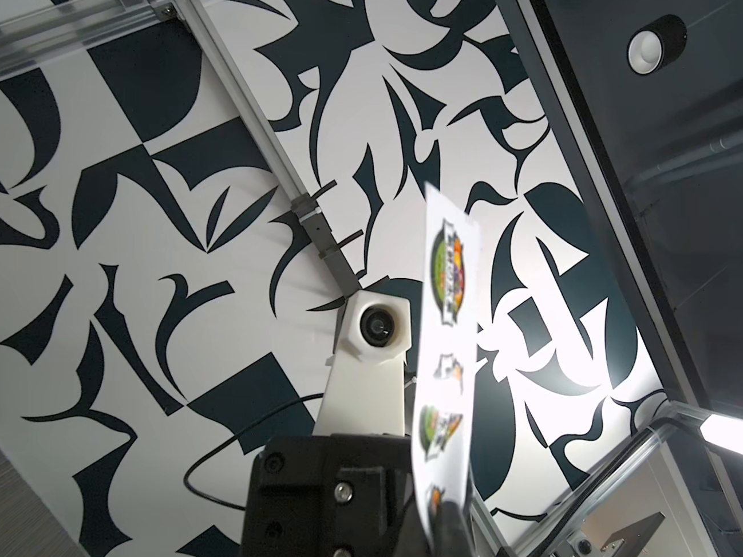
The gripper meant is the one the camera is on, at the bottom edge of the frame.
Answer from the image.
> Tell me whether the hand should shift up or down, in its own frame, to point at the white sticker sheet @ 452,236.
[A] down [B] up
B
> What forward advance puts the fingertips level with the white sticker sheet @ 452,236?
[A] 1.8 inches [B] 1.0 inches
B
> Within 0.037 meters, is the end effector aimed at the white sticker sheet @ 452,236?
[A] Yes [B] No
B
